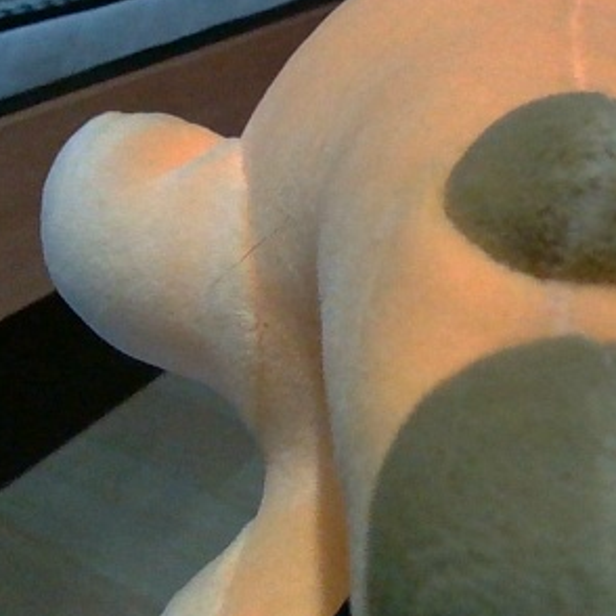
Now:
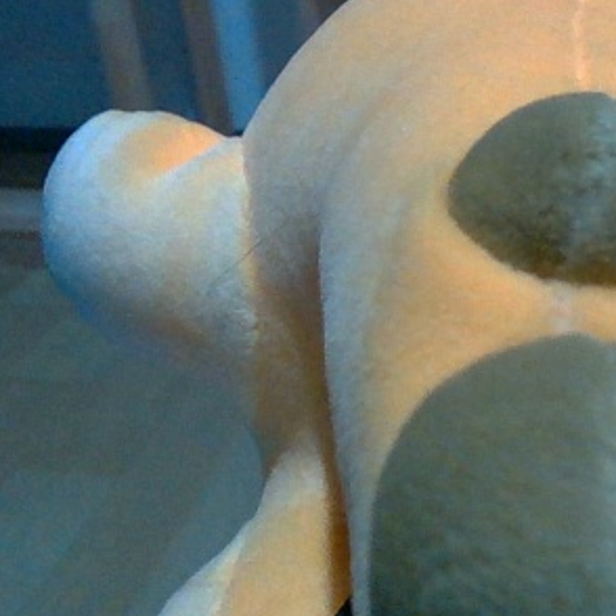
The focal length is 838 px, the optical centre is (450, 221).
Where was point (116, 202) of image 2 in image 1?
[108, 203]
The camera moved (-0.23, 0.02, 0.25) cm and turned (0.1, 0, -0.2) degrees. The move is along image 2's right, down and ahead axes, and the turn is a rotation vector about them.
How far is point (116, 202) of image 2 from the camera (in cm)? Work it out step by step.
Same point in image 1: (108, 203)
Lens distortion: small
Corrected for the turn = (108, 203) rotated by (-0.1, 0, 0.2) degrees = (108, 203)
Shift in x = 108 - 116 = -8 px, too small to triangulate
Depth ≈ 14.2 cm
